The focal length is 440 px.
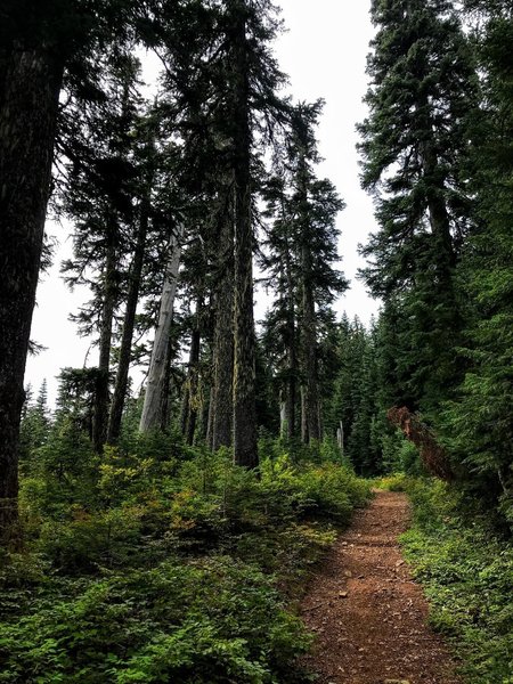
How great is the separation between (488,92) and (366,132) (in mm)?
10325

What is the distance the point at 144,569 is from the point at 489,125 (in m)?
7.70

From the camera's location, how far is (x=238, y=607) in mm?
4516

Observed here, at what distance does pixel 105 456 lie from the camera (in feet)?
26.4

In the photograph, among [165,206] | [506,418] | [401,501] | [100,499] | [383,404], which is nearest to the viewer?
[506,418]

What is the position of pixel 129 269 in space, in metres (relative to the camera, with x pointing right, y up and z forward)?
(-3.62, 2.06, 12.43)

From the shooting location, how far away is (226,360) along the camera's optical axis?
1355 centimetres

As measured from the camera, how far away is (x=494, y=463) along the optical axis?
21.8 ft

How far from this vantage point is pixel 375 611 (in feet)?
19.3

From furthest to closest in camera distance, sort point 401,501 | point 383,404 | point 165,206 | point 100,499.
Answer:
point 383,404, point 401,501, point 165,206, point 100,499

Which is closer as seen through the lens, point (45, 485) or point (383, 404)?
point (45, 485)

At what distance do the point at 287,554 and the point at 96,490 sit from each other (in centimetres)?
359

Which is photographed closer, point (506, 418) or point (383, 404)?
point (506, 418)

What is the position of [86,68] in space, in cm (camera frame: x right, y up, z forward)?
(-258, 414, 662)

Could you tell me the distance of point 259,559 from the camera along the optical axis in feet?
21.4

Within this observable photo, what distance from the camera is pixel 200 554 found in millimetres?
6570

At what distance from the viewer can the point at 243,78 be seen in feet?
36.5

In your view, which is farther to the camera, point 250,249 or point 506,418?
point 250,249

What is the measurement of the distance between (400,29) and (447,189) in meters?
6.08

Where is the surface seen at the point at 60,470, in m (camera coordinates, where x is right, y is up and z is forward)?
(-4.14, -2.72, 9.24)

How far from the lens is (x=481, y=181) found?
7.05m

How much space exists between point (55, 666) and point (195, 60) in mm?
11862

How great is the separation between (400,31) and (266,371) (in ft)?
61.7
